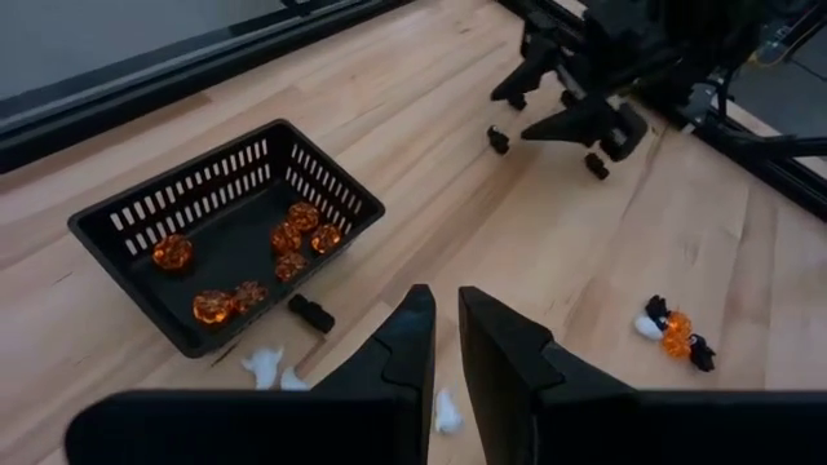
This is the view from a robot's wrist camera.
With y growing downward, would a filter keeping objects whose y is smaller than the y of the orange rounded decoration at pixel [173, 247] keep the white ghost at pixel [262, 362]?
Answer:
no
Is the gripper's horizontal pixel coordinate smaller or larger than the white ghost's, when x is measured from the right edge of the camera image?
Answer:
smaller
To get the orange rounded decoration out of the picture by the shortest sideways route, do I slide it left or right?
Answer:
left
Pushing it away from the image centre, which direction does the orange rounded decoration go: left or right?
Answer:
left
Scrolling through this picture from its upper end, which of the white ghost or the orange rounded decoration do you come across first?
Answer:
the orange rounded decoration
